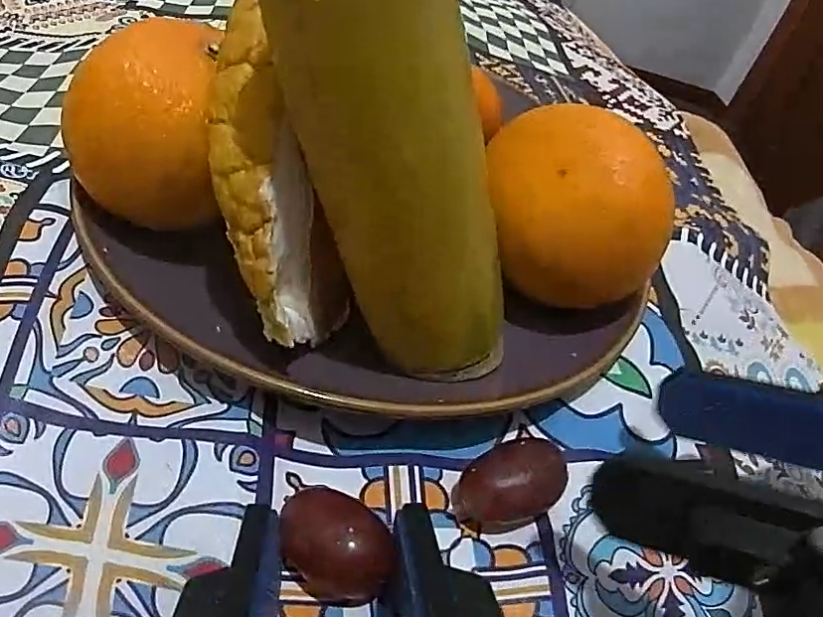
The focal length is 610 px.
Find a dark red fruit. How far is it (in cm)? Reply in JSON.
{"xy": [336, 542], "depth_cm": 11.4}
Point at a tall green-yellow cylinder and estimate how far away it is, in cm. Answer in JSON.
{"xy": [385, 147], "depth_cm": 10.9}
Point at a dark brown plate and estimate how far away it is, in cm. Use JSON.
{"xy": [180, 295], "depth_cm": 15.5}
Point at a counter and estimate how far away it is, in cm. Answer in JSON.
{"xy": [101, 553], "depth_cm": 11.7}
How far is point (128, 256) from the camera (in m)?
0.158
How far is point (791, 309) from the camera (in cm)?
25.1
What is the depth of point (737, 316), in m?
0.202
